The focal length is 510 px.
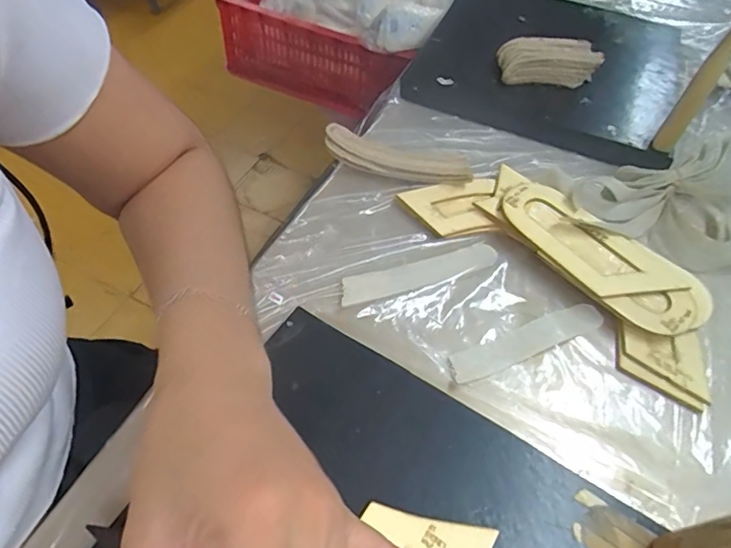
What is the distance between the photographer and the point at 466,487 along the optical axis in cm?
32.0

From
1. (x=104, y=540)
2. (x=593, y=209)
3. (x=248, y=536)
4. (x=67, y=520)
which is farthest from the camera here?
(x=593, y=209)

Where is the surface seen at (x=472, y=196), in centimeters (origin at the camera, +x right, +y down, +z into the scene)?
(10.1, -7.4, 49.0)

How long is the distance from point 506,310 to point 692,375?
0.142m

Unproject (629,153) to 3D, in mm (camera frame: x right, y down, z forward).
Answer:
(273, -125, 540)

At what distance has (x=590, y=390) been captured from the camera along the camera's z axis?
390 mm

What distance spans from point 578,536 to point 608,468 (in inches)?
2.45

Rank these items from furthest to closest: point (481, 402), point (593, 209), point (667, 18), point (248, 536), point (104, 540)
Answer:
point (667, 18)
point (593, 209)
point (481, 402)
point (104, 540)
point (248, 536)

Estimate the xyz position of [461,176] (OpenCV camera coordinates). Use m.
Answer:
(0.091, -0.093, 0.492)

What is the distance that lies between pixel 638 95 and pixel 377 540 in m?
0.587

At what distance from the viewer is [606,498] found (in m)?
0.322

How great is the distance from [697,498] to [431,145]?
376mm

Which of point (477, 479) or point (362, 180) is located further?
point (362, 180)

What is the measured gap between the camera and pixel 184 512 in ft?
0.522

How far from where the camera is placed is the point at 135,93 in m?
0.295

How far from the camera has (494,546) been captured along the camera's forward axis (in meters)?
0.298

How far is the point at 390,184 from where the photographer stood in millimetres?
499

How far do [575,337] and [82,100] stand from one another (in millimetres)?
376

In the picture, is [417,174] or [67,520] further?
[417,174]

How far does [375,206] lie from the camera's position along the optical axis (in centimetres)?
48.4

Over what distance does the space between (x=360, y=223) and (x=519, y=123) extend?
0.773ft

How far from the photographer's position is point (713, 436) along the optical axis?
0.376m

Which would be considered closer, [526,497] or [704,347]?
[526,497]
